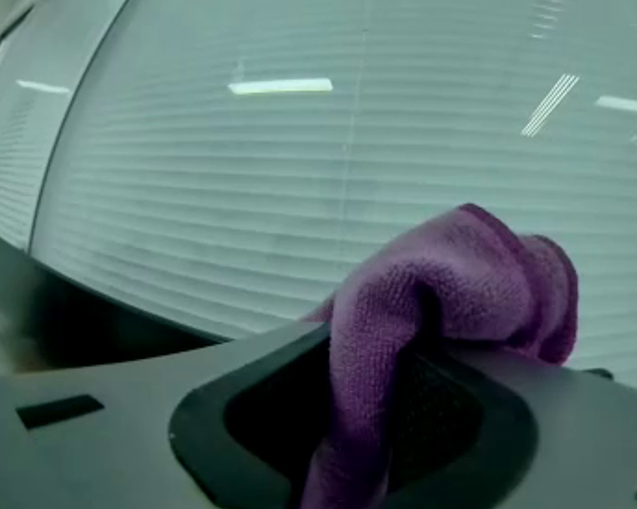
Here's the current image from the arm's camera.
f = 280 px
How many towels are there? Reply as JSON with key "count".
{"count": 1}
What's the camera depth reading for the cloth at pixel 445,274, in mm?
77 mm.
Given the point at 241,104 and the point at 339,398, return the one closer to the camera.
The point at 339,398.
how about the point at 149,193, is it farther than 880 mm from the camera
No.
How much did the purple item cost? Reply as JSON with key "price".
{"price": "can't tell from the photo"}
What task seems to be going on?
A gripper seems to be holding a cloth up to a large, shiny surface, probably to wipe it.
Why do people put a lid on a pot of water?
A lid traps heat, so the water boils faster and uses less energy.
